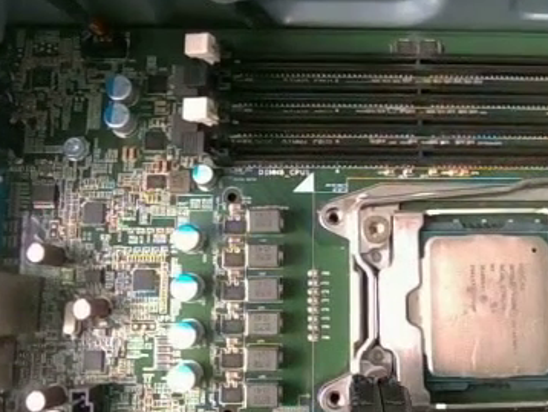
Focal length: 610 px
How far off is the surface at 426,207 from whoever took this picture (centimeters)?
19.0

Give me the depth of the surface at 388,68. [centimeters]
19.4

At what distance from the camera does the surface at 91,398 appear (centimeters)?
18.2

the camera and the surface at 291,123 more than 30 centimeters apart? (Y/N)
N

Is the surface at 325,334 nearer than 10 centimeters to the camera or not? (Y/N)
N

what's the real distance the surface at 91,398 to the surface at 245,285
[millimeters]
54

